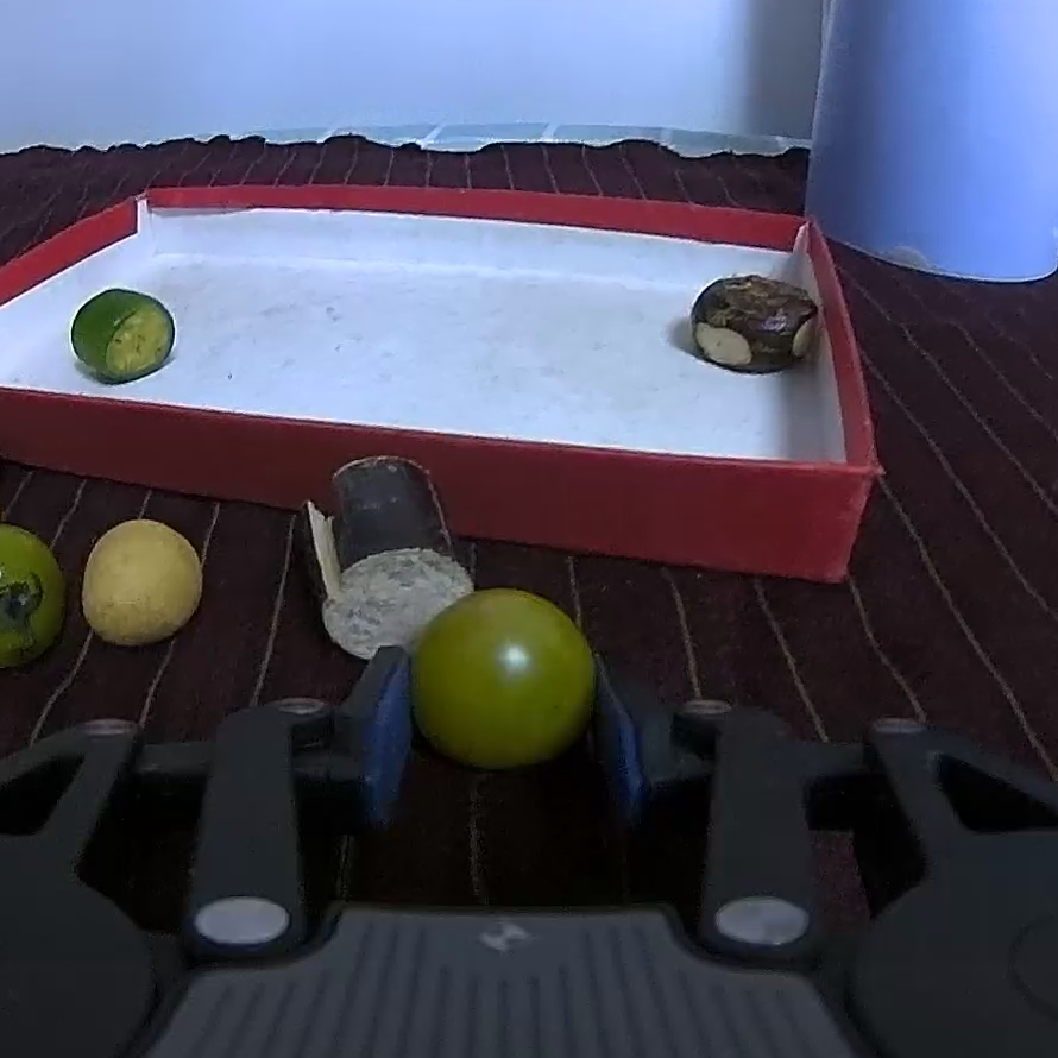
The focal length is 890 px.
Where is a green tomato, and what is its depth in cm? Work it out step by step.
Pixel: (504, 679)
Endpoints: (499, 588), (508, 768)
Size in pixels = sqrt((508 - 499)^2 + (768 - 588)^2) = 180 px
Real size ≈ 2.8 cm
Depth = focal length * real size / size in pixels = 890 * 2.8 / 180 = 13.8 cm
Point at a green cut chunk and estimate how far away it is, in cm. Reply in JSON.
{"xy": [124, 337], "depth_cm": 29.4}
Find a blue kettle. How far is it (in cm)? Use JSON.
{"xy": [962, 55], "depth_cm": 35.1}
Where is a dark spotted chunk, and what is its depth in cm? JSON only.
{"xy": [754, 325], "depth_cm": 28.6}
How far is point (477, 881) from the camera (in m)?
0.139
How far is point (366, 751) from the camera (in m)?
0.096
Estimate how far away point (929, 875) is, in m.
0.058
